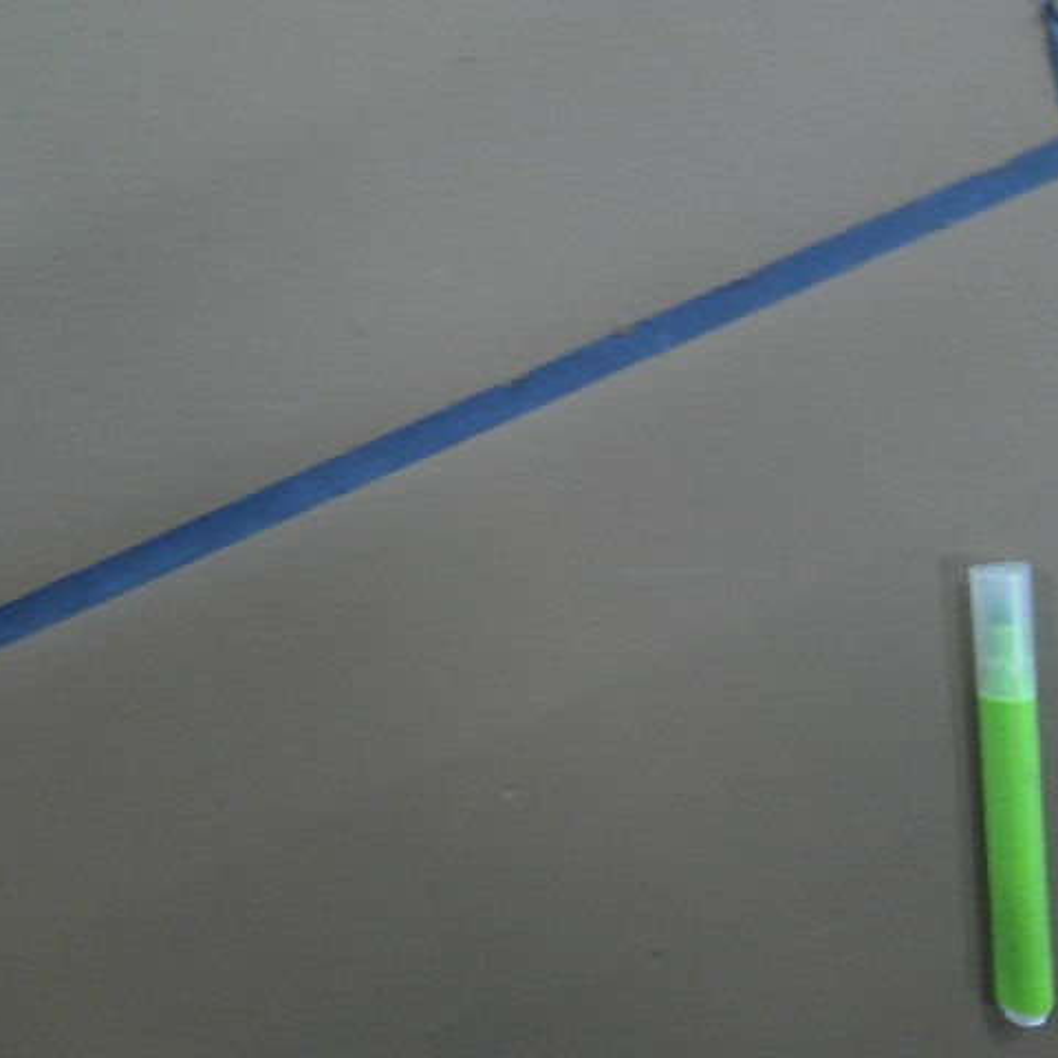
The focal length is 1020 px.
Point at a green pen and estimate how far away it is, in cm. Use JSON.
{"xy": [1012, 816], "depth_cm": 28.7}
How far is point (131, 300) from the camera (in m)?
0.258
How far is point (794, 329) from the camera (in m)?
0.273
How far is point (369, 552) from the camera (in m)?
0.271
